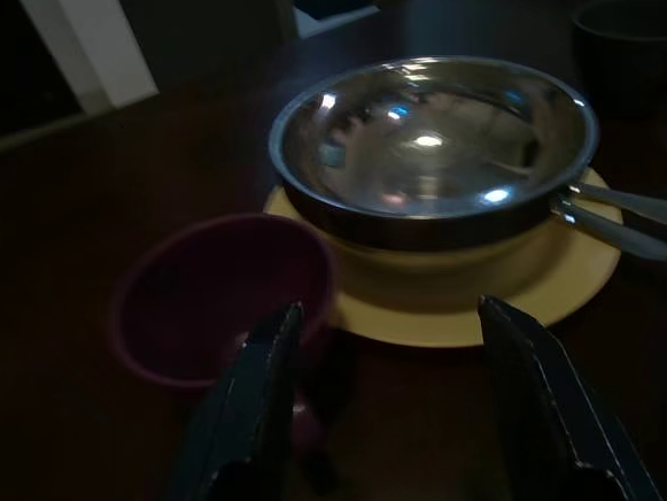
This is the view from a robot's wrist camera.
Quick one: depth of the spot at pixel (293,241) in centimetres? 22.5 centimetres or so.
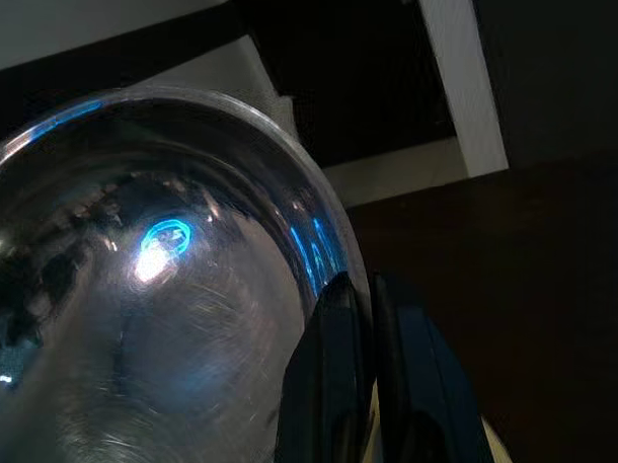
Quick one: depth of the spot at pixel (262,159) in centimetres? 12.0 centimetres or so.
